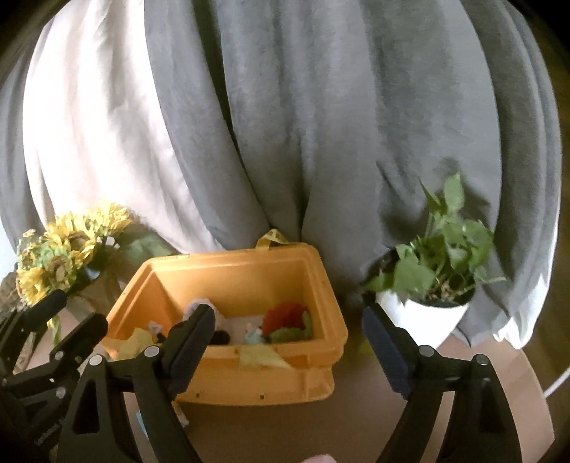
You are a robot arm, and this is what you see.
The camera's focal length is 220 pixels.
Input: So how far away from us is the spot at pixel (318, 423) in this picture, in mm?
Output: Looks like 219 mm.
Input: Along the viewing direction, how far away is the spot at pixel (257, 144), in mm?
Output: About 279 mm from the camera.
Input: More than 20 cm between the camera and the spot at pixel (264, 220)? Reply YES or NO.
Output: YES
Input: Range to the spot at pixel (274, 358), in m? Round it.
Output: The spot at pixel (274, 358) sits about 0.17 m away.
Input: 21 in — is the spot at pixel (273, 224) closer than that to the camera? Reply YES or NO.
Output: YES
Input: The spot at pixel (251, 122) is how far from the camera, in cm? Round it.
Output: The depth is 26 cm.
